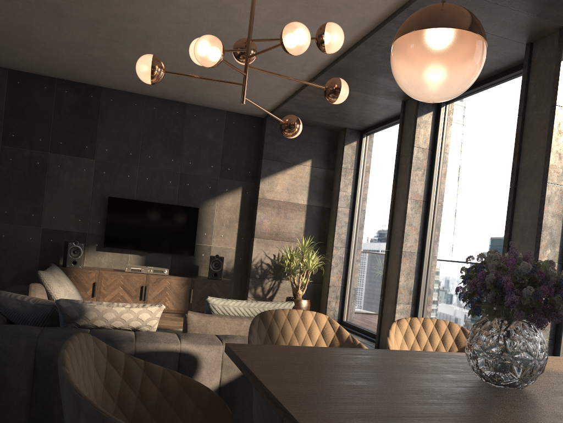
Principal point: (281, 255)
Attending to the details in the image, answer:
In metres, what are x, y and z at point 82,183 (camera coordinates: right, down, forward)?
(-2.76, -1.00, 6.72)

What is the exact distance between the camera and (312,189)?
7.57 metres

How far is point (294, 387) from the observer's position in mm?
1133

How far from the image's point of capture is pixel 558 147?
3749 mm

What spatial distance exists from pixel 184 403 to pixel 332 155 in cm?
667

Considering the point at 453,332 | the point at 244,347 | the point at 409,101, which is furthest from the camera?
the point at 409,101

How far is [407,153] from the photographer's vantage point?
18.7 ft

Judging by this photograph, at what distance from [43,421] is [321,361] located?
1452 mm

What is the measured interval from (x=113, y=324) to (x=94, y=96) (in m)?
5.28

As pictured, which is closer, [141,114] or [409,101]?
[409,101]

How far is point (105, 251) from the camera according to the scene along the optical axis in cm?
686

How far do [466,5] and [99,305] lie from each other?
10.8ft

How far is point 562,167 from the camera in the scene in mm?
3769

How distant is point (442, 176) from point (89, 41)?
13.5 ft

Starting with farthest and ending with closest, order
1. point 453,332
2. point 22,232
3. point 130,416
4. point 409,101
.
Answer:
point 22,232 → point 409,101 → point 453,332 → point 130,416

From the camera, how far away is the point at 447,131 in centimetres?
547

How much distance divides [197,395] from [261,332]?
58 cm

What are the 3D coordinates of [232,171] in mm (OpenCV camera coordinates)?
(-746, -1288, 7363)

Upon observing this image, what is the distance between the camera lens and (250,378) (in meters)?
1.24

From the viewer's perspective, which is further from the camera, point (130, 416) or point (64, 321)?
point (64, 321)

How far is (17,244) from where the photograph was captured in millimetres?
6511

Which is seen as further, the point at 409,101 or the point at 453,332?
the point at 409,101

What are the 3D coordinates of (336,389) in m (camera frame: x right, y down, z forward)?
(0.13, 0.32, 1.16)
